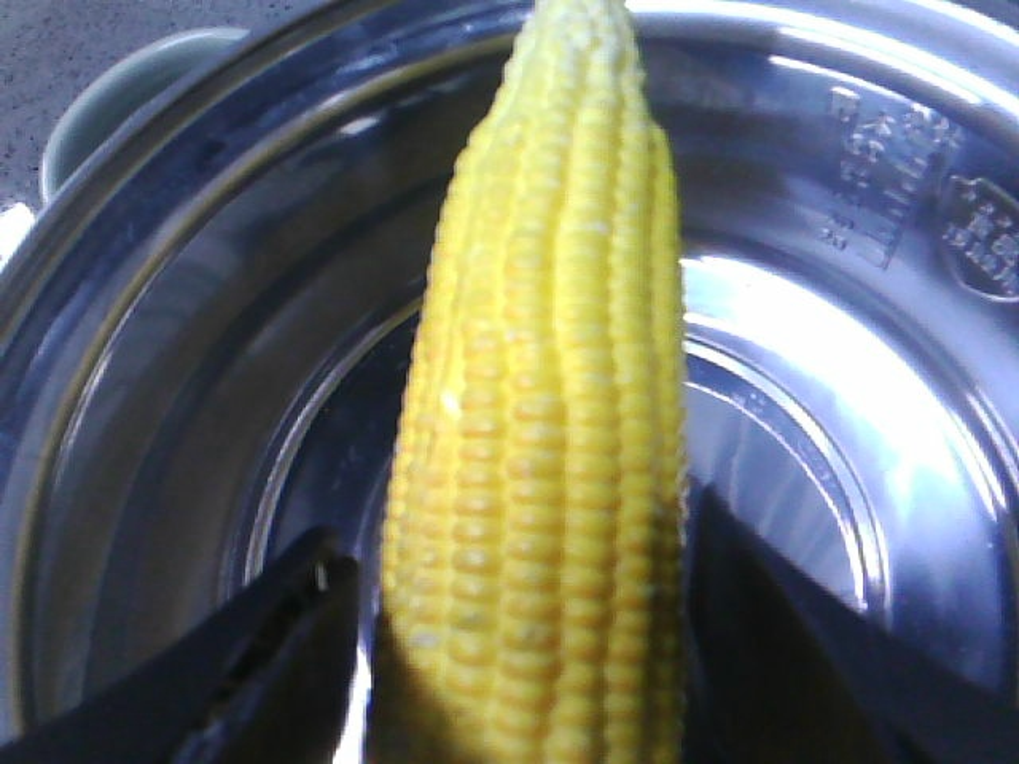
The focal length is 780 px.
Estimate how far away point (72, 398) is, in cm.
16.1
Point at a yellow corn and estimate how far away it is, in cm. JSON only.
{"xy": [529, 648], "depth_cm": 8.6}
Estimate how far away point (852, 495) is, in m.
0.188
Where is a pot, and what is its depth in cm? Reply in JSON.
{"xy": [210, 298], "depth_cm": 17.9}
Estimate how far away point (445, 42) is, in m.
0.171
